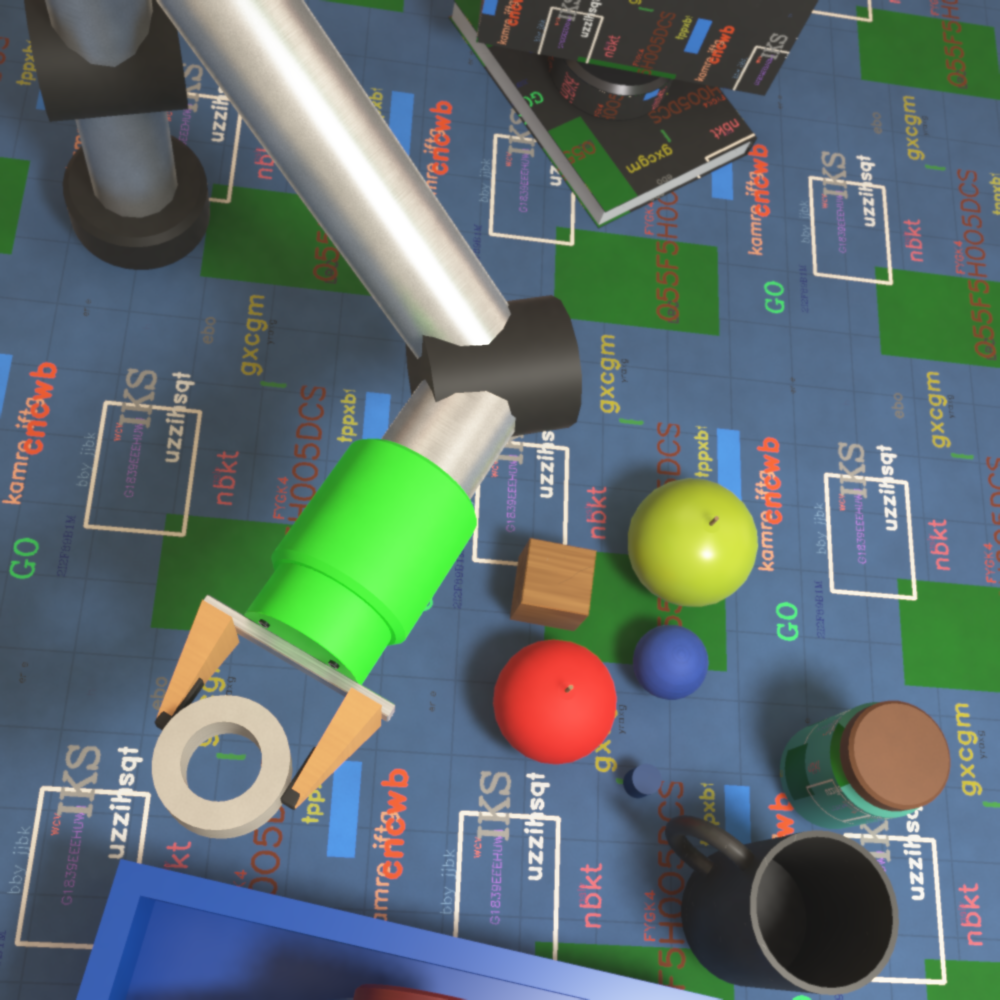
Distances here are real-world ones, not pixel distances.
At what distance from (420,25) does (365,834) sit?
542 millimetres

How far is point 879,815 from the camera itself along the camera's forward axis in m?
0.640

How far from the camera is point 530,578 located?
0.693m

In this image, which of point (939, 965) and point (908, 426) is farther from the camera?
point (908, 426)

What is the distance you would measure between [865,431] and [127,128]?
48.4 centimetres

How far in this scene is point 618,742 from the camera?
0.710 m

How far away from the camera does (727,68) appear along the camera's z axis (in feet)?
2.592

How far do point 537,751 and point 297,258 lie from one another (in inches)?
13.55

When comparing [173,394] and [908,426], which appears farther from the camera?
[908,426]

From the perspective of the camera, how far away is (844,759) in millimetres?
635

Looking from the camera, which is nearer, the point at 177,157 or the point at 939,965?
the point at 939,965

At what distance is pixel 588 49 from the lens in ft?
2.577

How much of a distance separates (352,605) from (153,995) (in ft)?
0.868

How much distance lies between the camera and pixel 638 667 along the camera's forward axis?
0.699m

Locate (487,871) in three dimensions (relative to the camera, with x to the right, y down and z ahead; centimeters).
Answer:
(-0.7, 20.2, 67.4)

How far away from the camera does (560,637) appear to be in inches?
28.54

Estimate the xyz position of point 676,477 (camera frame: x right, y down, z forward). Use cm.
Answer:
(11.0, -1.4, 77.1)

